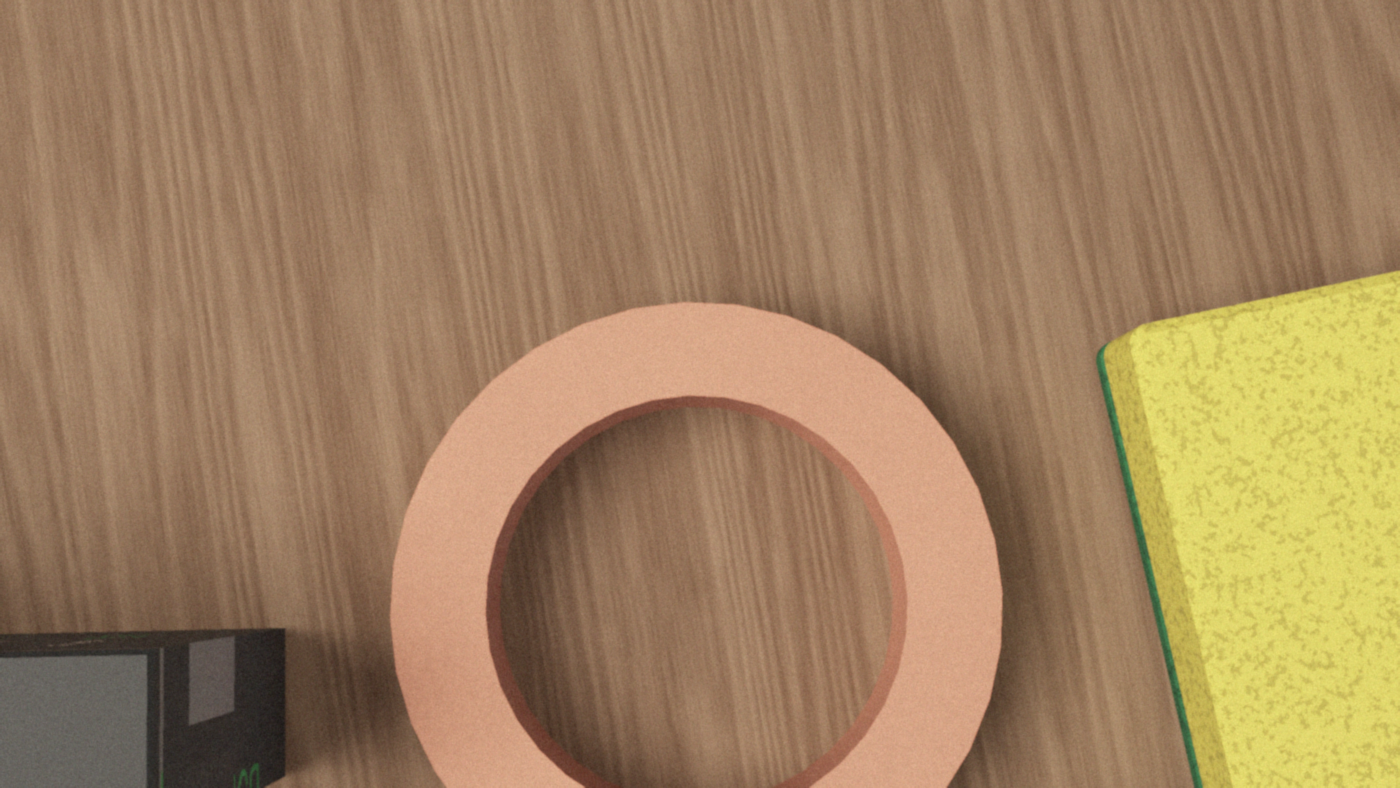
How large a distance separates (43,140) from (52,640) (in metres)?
0.107

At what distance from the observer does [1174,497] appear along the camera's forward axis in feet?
1.052

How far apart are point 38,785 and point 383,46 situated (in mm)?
163

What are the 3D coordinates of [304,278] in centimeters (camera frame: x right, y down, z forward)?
(-7.8, -2.3, 35.4)

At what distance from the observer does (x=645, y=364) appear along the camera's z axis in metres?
0.328

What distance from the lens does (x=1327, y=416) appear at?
0.321 meters

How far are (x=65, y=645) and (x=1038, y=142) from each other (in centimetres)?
20.3

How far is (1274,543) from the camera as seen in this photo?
31.9cm

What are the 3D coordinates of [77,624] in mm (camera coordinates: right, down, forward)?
(-120, 44, 348)

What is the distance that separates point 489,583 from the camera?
1.078 ft

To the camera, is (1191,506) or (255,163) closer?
(1191,506)

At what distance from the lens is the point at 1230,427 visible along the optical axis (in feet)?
1.053

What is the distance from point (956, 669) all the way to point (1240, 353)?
7.6cm

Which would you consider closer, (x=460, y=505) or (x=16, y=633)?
(x=460, y=505)

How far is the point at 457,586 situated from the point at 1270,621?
0.144m

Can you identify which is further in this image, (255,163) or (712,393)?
(255,163)

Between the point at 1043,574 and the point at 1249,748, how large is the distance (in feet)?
0.171

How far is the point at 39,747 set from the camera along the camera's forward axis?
26.0 centimetres

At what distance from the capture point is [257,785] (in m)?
0.322

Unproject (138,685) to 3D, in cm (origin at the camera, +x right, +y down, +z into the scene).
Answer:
(-8.1, 4.2, 26.1)

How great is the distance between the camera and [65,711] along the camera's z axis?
26.1 cm
